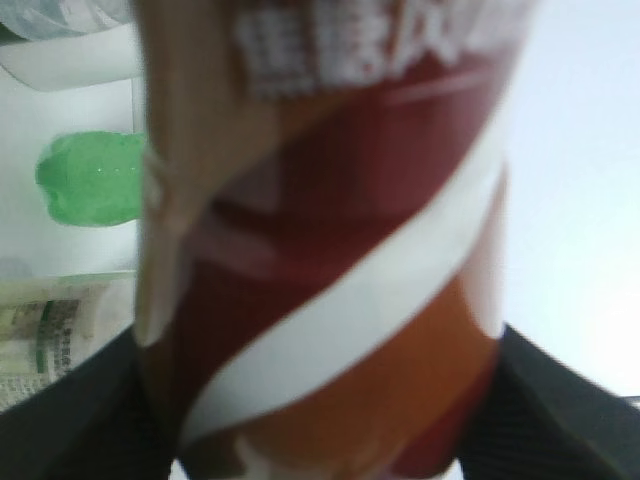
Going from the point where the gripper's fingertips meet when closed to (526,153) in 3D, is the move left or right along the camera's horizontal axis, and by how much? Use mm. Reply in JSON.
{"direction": "right", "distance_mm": 222}

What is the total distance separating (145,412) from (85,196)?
0.223 meters

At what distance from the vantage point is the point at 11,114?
0.260m

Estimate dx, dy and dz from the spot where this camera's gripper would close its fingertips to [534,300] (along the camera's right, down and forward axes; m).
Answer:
(0.246, 0.066, 0.448)

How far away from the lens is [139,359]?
3.34 inches

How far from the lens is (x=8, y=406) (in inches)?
6.37

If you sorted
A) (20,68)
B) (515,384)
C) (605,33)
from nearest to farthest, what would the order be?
(515,384) < (20,68) < (605,33)

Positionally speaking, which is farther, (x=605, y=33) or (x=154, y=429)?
(x=605, y=33)

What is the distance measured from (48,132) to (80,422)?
0.869 ft

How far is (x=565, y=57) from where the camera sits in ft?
1.670

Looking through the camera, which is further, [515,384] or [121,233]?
[121,233]

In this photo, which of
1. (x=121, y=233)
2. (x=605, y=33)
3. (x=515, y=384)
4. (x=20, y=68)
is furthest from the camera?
(x=605, y=33)

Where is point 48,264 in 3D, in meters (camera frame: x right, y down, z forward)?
(-0.153, 0.024, 0.277)

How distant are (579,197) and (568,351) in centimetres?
18.1

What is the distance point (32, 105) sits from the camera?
0.906ft

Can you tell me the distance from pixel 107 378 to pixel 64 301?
0.092 metres

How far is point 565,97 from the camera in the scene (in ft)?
1.704

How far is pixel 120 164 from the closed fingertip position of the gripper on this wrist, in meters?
0.206

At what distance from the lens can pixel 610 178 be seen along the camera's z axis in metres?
0.533

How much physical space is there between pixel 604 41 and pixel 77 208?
51.5 cm

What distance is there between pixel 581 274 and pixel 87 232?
507mm

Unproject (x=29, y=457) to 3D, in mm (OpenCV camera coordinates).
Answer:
(-34, 28, 58)

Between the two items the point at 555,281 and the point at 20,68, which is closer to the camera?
the point at 20,68

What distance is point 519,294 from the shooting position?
568 mm

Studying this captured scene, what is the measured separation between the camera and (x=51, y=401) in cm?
7.3

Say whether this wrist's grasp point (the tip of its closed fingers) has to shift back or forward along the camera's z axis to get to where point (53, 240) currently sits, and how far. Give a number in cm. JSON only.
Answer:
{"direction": "forward", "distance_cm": 16.2}

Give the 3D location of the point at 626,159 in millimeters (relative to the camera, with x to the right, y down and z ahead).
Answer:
(325, -66, 528)
